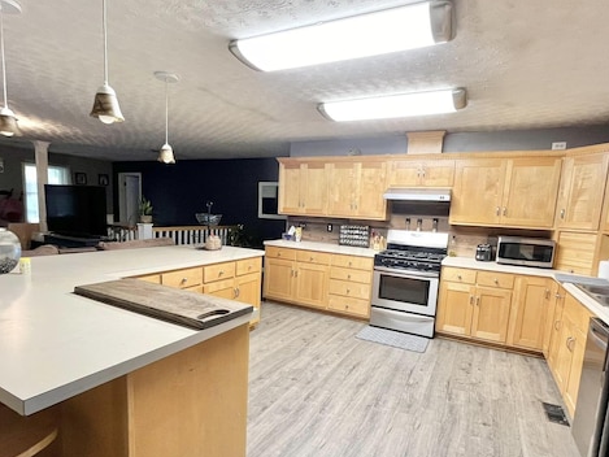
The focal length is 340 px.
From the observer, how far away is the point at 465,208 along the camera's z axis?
3917 mm

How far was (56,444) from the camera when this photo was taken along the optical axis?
4.01 feet

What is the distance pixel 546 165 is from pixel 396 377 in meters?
2.67

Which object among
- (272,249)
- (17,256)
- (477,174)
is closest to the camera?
(17,256)

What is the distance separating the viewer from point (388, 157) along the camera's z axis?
4335 mm

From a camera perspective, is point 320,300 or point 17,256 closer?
point 17,256

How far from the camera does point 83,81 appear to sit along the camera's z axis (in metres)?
3.09

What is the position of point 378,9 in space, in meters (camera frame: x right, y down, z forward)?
(0.36, -1.05, 1.75)

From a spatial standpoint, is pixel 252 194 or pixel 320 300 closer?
pixel 320 300

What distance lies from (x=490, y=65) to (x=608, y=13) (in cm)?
68

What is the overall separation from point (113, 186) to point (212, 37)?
869cm

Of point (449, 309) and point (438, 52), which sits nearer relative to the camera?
point (438, 52)

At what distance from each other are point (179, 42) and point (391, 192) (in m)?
2.81

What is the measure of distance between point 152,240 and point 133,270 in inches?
59.4

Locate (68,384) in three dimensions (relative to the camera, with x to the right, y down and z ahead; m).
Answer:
(-0.58, 0.39, 0.82)

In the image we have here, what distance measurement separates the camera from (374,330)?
3918 millimetres

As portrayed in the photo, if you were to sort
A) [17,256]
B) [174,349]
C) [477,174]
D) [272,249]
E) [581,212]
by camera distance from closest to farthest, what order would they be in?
[174,349]
[17,256]
[581,212]
[477,174]
[272,249]

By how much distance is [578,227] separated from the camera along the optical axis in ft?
10.6

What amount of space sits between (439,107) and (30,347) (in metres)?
3.16

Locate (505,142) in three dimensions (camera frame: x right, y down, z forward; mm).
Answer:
(2321, -974, 3967)

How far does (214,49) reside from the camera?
91.1 inches

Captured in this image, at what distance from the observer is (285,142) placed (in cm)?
551

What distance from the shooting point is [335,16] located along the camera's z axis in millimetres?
1836
